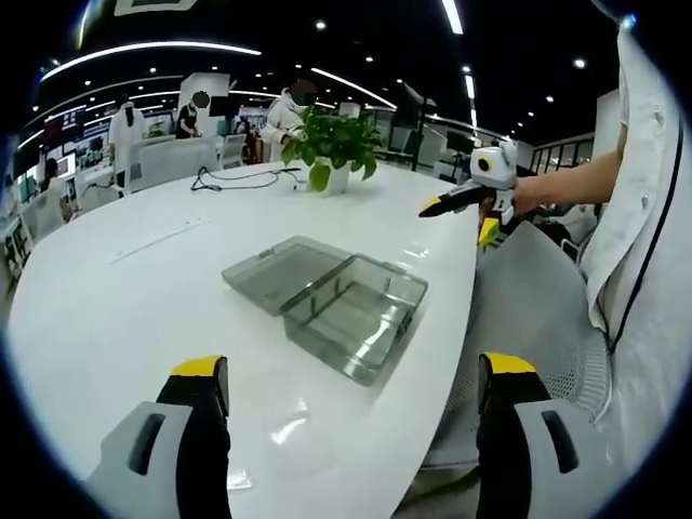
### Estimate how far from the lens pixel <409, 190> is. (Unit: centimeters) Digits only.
103.0

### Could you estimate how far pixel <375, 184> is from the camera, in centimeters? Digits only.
102.3

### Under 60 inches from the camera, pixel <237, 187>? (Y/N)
Y.

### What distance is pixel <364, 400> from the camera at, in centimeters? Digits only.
18.8

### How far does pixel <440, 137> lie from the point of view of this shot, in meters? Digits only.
4.671

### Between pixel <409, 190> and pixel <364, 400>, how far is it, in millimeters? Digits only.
994

